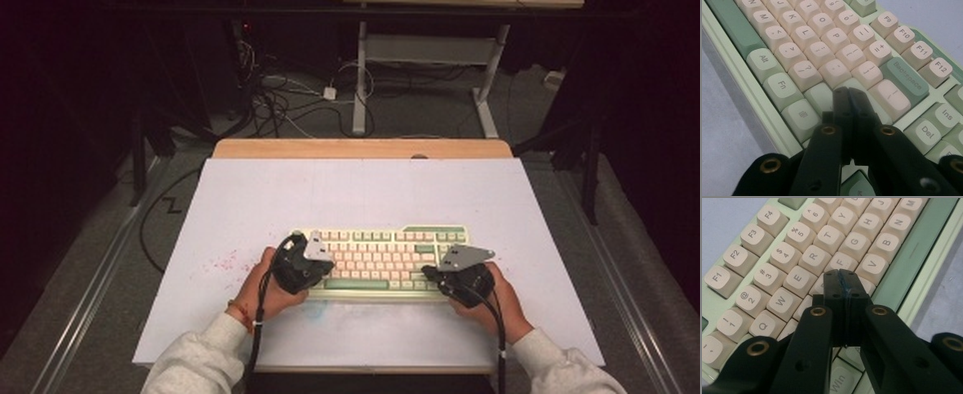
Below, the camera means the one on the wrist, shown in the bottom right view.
* **depth order the green space bar located at <917, 247> vs the point at <849, 343> - farther:** the green space bar located at <917, 247>
* **the point at <826, 257> depth:** 4.8 inches
* **the point at <937, 280> camera distance:** 5.4 inches
* **closer to viewer the point at <903, 293> vs the point at <946, 276>:** the point at <903, 293>
* **range to the point at <780, 310>:** 4.4 inches
* **the point at <868, 249> depth:** 5.0 inches
